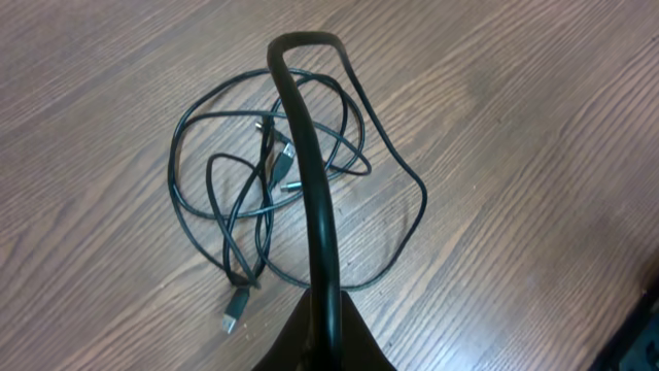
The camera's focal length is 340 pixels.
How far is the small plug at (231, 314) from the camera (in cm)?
31.8
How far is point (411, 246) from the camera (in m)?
0.361
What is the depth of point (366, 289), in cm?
34.6
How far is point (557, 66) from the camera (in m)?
0.428
